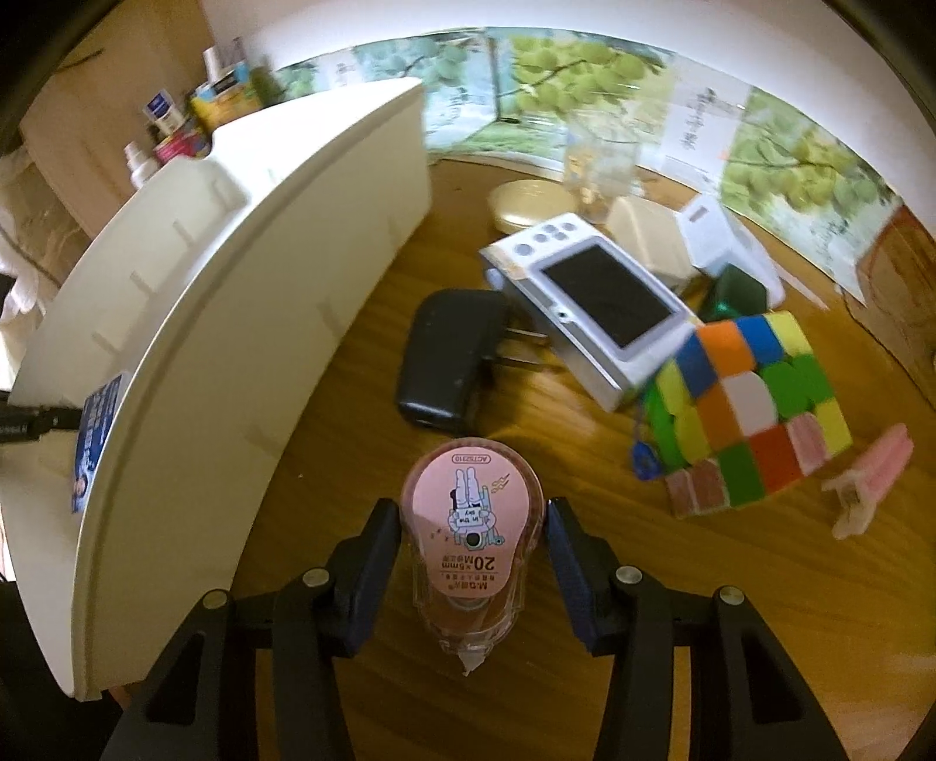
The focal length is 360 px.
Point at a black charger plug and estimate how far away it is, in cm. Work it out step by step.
Position in the image: (450, 357)
Endpoints: (399, 413), (510, 304)
Size in the image = sqrt((510 - 399)^2 + (413 - 304)^2) = 156 px
Physical size ≈ 5.9 cm
Distance from the camera = focal length * physical size / size in the image = 360 * 5.9 / 156 = 13.6 cm
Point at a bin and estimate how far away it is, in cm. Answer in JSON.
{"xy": [193, 327], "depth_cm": 7.5}
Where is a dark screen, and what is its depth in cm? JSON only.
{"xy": [602, 298], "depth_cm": 13.1}
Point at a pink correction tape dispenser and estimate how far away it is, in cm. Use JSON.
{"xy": [471, 538], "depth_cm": 9.7}
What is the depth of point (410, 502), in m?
0.10
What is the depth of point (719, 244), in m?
0.12
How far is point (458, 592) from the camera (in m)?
0.09
